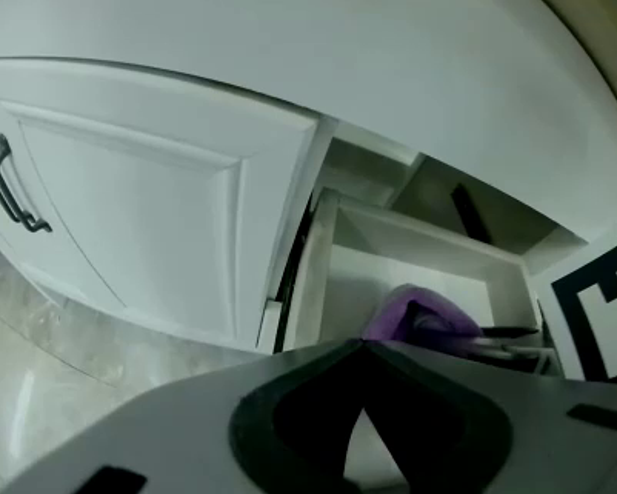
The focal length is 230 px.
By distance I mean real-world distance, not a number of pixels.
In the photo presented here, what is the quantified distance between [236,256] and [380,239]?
0.12 meters

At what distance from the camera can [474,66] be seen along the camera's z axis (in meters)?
0.06

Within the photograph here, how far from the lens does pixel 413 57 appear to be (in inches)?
2.56

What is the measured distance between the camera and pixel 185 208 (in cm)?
14.9

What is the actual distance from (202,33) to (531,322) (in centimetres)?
34.4

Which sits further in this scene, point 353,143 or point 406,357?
point 353,143

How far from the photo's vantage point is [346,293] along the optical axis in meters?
0.20

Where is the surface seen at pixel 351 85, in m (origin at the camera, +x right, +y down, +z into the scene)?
(0.015, -0.065, 0.079)

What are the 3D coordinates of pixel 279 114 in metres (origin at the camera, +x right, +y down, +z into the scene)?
(-0.015, -0.057, 0.093)

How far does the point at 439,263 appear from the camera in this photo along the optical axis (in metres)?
0.22

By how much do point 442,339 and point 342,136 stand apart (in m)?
0.54

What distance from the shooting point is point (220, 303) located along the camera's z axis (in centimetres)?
27.7

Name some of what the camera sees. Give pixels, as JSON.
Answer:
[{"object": "dark handle", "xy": [5, 186]}]

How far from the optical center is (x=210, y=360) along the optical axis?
49.3 centimetres

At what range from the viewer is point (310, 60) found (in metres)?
0.07

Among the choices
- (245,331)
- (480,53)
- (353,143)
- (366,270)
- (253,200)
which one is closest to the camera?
(480,53)

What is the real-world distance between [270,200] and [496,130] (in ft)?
0.41

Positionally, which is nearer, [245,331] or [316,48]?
[316,48]
